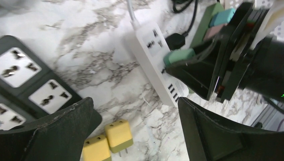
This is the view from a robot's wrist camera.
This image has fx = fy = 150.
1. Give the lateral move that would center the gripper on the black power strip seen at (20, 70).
13.5 cm to the left or so.
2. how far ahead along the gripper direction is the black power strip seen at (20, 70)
Approximately 3.6 cm.
